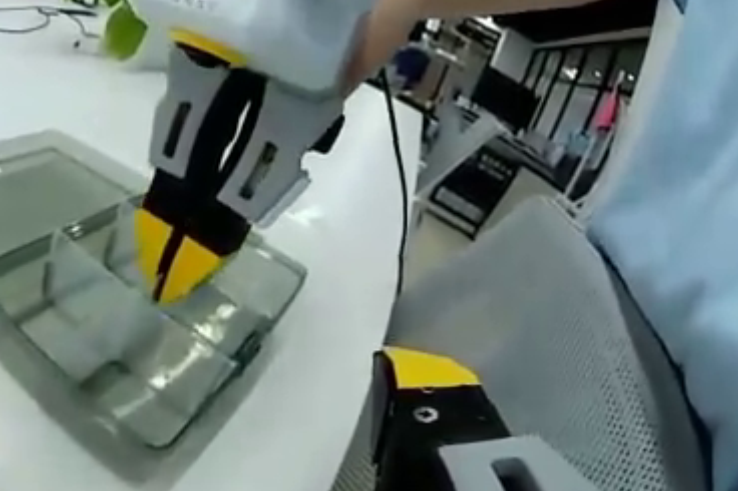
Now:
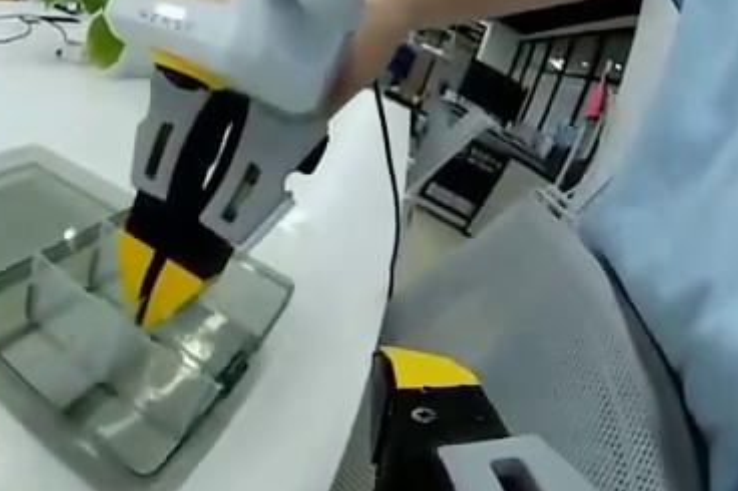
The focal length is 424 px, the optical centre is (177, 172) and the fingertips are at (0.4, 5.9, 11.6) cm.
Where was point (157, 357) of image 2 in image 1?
[171, 336]
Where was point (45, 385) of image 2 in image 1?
[61, 358]
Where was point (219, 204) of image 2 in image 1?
[237, 182]
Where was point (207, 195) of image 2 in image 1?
[225, 173]
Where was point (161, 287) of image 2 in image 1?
[179, 264]
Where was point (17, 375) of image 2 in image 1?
[34, 348]
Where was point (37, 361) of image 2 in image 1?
[53, 337]
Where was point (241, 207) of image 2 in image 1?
[258, 185]
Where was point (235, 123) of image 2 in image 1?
[253, 102]
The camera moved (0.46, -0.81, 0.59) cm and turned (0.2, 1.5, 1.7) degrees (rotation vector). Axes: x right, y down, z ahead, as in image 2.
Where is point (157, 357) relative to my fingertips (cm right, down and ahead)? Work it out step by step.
In image 1: (171, 336)
Lens distortion: too large to triangulate
Depth by eye ≈ 17.0 cm
Right of the camera ≈ -0.8 cm
Down from the camera ≈ 8.0 cm
Offset = (right, down, depth) − fingertips = (-0.8, 8.0, 17.0) − (0.4, 5.9, 11.6) = (-1.2, 2.1, 5.4) cm
Would closing now pinch that exact spot? no
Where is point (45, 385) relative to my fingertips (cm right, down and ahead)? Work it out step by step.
In image 1: (61, 358)
Lens distortion: too large to triangulate
Depth by eye ≈ 18.6 cm
Right of the camera ≈ -6.6 cm
Down from the camera ≈ 10.7 cm
Offset = (right, down, depth) − fingertips = (-6.6, 10.7, 18.6) − (0.4, 5.9, 11.6) = (-7.0, 4.8, 7.0) cm
Would closing now pinch that exact spot? no
